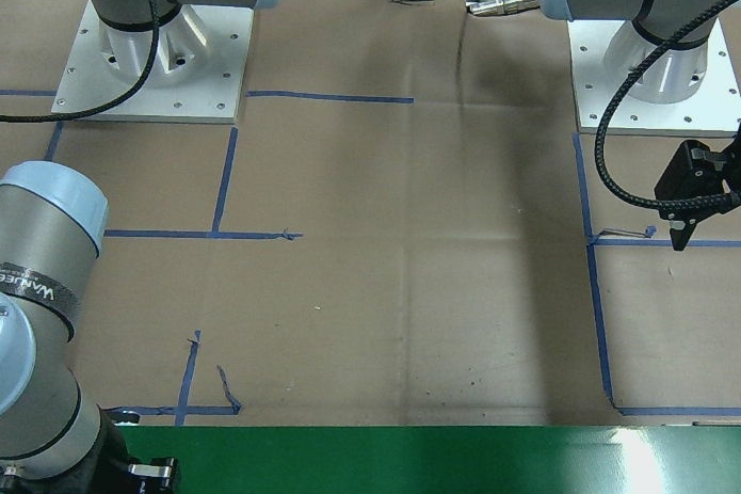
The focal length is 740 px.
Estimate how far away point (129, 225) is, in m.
0.962
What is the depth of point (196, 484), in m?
0.736
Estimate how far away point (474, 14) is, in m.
1.170
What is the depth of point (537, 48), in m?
1.145
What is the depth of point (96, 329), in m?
0.890
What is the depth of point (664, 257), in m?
0.980
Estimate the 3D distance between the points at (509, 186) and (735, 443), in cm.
45.4
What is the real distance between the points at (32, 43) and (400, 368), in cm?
77.0
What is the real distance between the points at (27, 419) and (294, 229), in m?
0.533
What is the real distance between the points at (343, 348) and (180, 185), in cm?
33.3
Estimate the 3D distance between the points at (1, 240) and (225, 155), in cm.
56.6
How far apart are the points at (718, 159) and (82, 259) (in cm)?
44.8
